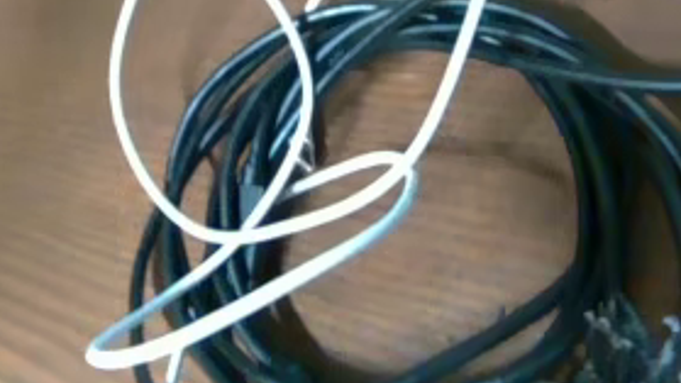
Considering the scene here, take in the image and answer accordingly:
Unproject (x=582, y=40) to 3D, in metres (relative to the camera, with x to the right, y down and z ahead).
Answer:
(0.061, -0.039, 0.205)

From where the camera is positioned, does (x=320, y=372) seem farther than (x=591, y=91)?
Yes

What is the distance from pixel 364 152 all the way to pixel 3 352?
15.3 cm

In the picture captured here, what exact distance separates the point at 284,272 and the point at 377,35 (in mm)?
74

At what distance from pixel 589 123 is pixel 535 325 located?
51 mm

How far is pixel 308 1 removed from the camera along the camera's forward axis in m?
0.26

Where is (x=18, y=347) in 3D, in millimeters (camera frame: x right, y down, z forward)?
(-115, 56, 279)

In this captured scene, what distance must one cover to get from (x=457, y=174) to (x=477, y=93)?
0.02 m

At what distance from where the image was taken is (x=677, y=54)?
203 millimetres

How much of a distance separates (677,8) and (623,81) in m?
0.03

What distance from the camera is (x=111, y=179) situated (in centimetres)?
28.2

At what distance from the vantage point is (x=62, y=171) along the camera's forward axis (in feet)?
0.97

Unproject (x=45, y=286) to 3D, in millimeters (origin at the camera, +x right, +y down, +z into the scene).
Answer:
(-107, 34, 282)

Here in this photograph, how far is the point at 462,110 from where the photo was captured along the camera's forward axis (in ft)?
0.74

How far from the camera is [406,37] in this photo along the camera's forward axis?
22.2 cm

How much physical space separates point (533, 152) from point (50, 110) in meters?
0.20

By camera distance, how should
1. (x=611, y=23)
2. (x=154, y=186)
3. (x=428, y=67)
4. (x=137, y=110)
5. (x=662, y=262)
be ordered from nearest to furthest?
(x=662, y=262) < (x=611, y=23) < (x=428, y=67) < (x=154, y=186) < (x=137, y=110)

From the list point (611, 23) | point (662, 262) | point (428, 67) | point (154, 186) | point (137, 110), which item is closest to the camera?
point (662, 262)

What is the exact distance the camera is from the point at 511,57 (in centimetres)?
20.3

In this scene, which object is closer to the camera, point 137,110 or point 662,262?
point 662,262

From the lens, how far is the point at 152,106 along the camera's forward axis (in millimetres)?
283

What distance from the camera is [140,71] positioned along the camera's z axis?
0.29 metres
